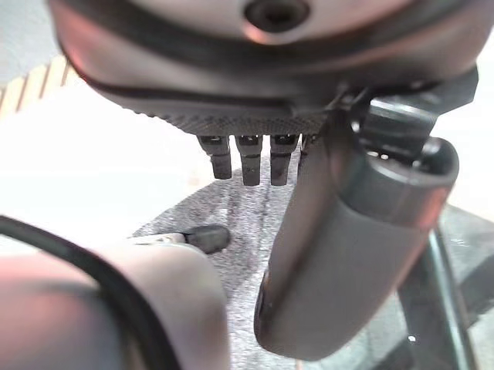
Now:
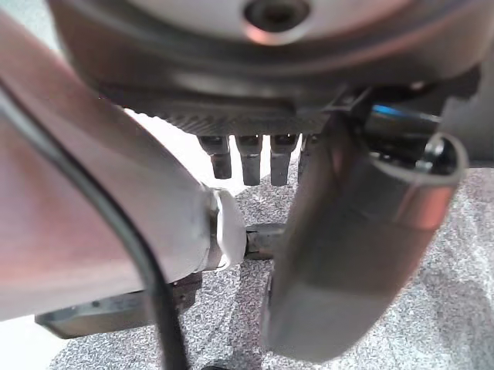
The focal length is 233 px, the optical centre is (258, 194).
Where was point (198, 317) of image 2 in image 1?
hidden
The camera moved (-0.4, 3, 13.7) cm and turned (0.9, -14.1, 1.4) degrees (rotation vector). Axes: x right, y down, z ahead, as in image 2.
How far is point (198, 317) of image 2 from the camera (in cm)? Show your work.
Match in image 1: hidden, so can't triangulate
Depth by eye ≈ 42.8 cm
